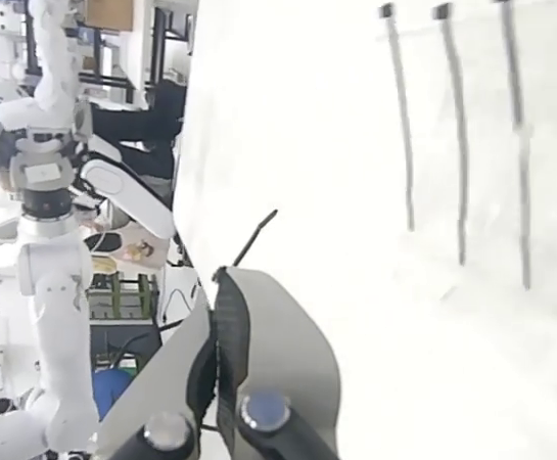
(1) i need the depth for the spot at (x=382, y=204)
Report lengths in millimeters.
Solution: 274 mm
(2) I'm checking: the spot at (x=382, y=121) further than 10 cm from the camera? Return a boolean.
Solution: true
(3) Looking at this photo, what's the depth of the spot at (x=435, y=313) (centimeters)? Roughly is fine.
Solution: 23 cm
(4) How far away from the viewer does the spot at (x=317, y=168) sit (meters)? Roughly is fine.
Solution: 0.35 m
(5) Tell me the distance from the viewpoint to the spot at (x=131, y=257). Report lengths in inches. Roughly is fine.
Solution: 122 in
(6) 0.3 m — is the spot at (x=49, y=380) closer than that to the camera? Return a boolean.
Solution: false
